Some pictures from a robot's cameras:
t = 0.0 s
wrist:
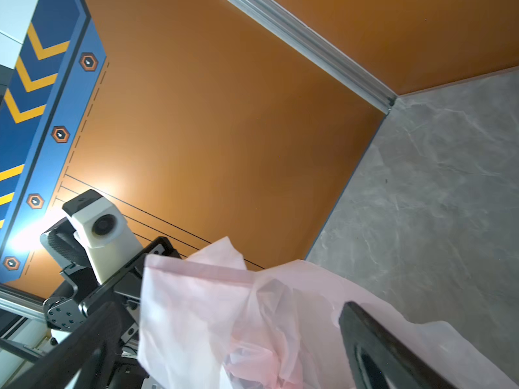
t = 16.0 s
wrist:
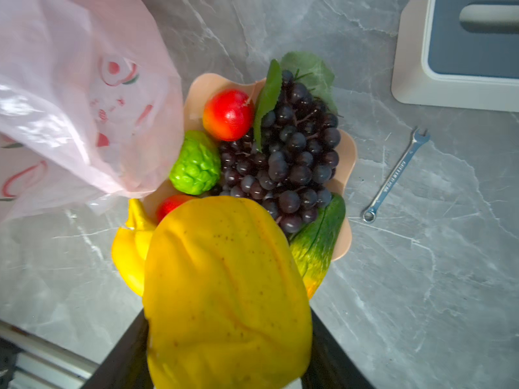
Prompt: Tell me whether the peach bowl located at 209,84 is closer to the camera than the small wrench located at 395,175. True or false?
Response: True.

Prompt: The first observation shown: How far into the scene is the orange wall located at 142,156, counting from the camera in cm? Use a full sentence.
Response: Along the camera's viewing axis, the orange wall located at 142,156 is 59.4 cm out.

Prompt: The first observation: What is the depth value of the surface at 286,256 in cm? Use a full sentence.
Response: From the lens, the surface at 286,256 is about 76.1 cm away.

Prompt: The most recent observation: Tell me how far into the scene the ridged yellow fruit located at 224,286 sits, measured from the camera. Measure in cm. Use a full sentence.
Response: The camera is separated from the ridged yellow fruit located at 224,286 by 7.0 cm.

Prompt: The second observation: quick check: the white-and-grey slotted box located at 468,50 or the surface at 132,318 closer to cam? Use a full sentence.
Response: Comparing how far the white-and-grey slotted box located at 468,50 and the surface at 132,318 are from the camera, the nearer is the white-and-grey slotted box located at 468,50.

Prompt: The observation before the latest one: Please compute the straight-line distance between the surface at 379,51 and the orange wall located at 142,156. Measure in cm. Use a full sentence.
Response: Measured in 3D, the distance from the surface at 379,51 to the orange wall located at 142,156 is 67.0 cm.

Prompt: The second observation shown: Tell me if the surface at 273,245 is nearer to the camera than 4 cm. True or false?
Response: False.

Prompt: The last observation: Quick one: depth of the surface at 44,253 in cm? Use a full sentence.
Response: Relative to the camera, the surface at 44,253 sits at a depth of 32.2 cm.

